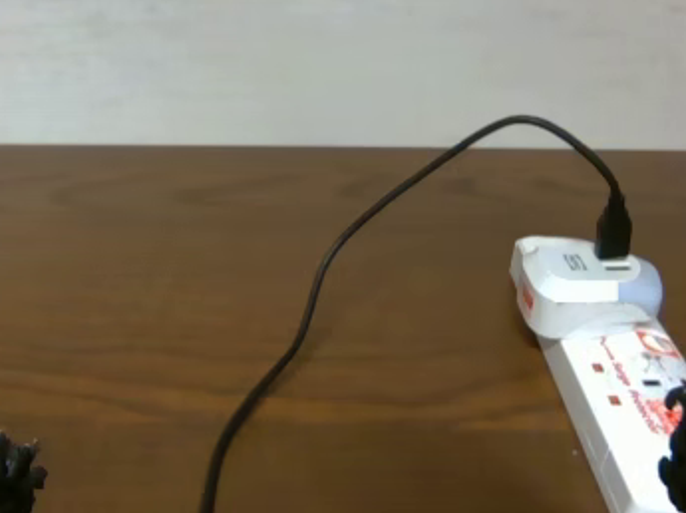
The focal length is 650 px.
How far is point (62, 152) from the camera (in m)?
0.609
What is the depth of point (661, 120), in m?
0.594
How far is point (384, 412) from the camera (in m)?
0.327
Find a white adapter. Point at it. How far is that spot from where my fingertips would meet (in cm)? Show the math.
Where the fingertips would meet: at (324, 480), depth ~ 9.5 cm
White adapter: at (591, 299), depth ~ 32.4 cm
Forward = object depth - fingertip depth = 32.4 - 9.5 = 22.9 cm
Right of the fingertips ~ 13.4 cm
Down from the fingertips ~ -0.7 cm
Total distance = sqrt(forward**2 + right**2 + down**2) = sqrt(22.9**2 + 13.4**2 + (-0.7)**2) = 26.5 cm
